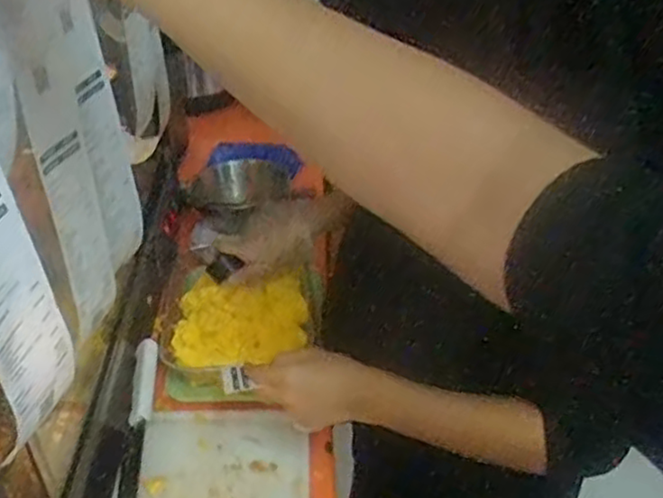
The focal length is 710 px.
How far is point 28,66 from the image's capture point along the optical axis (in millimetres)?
531

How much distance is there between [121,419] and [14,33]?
0.48 metres

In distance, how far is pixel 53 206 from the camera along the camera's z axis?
0.57 metres

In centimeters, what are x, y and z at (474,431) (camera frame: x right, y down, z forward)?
(13.3, 17.5, 67.7)

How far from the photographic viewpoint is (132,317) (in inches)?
36.93

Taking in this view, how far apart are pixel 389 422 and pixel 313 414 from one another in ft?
0.24

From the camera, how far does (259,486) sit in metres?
0.79

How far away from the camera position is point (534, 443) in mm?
663

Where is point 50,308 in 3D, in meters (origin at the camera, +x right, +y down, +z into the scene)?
(-0.190, 0.040, 0.458)

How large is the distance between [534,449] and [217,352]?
42.5 centimetres

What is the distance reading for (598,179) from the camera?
1.123 ft

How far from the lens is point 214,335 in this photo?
0.94 metres

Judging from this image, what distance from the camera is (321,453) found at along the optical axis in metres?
0.84

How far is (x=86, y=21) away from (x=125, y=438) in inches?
18.17

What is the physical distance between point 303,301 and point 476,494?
0.51 meters

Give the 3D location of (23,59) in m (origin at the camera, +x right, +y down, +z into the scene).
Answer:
(-0.229, -0.139, 0.522)

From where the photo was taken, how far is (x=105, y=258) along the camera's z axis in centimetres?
67.2
